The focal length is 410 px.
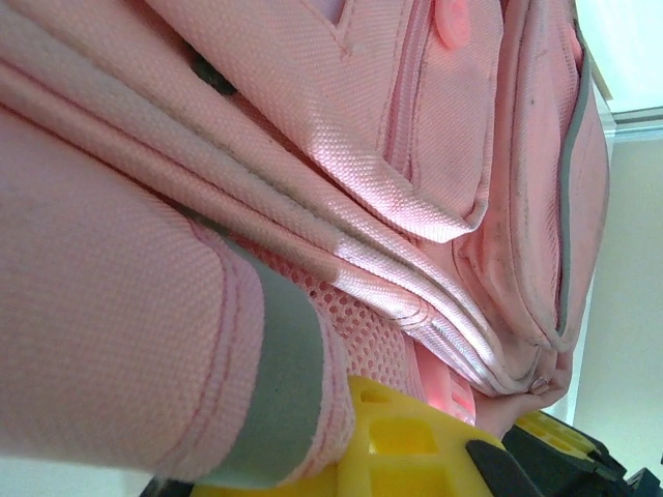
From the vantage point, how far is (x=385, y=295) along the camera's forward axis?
11.0 cm

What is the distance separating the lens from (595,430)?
2.099 feet

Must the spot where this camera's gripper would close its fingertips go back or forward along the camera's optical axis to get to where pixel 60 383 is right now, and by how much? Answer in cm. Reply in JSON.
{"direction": "back", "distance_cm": 4.8}

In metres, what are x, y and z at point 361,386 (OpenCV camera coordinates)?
(0.006, 0.029, 0.085)

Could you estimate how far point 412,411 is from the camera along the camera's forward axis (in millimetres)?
73

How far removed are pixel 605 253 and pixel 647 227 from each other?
70mm

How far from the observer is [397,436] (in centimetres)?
7.1

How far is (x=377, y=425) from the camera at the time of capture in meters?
0.069

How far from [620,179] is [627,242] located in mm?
110

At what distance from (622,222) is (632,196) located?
45 mm

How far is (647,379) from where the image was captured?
608 mm

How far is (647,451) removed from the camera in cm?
59.4

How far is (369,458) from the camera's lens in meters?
0.060

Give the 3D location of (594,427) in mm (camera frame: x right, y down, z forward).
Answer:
(417, 285, 641)

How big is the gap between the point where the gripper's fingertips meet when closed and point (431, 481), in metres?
0.037

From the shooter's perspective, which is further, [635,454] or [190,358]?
[635,454]

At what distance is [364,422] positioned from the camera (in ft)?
0.223

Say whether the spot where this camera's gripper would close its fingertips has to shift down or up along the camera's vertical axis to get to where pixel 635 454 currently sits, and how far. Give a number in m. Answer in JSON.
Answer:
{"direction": "down", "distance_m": 0.273}

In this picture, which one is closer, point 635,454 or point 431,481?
point 431,481

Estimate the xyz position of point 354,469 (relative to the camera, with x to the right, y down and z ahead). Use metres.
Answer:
(0.003, 0.031, 0.057)

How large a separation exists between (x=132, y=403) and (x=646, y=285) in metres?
0.778

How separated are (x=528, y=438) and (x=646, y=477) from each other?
2.90 inches

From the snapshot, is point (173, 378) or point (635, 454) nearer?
point (173, 378)

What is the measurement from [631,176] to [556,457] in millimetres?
657

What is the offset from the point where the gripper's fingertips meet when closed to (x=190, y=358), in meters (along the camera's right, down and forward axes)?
(-0.019, -0.021, -0.042)
